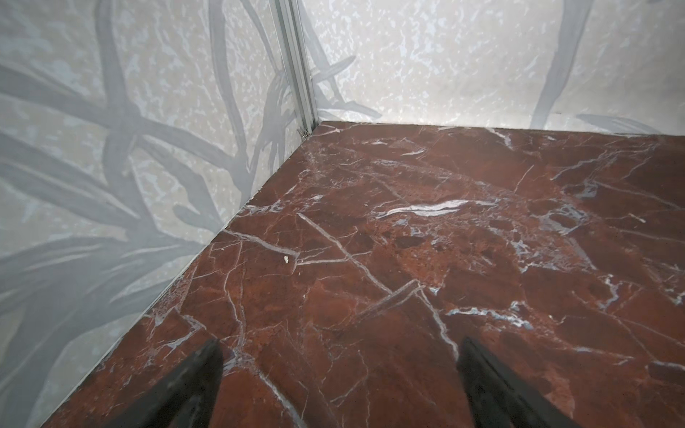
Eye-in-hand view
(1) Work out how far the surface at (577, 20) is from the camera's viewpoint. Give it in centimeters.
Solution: It's about 29.5 centimeters away.
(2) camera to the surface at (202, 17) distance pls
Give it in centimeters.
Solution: It's roughly 29.1 centimeters from the lens.
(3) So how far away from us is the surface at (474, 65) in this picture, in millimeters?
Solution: Depth: 360 millimeters.
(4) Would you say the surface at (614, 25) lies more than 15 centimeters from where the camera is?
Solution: Yes
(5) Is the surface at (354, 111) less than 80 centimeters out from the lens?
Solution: Yes
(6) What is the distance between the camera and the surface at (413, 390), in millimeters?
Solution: The camera is 155 millimeters from the surface at (413, 390).
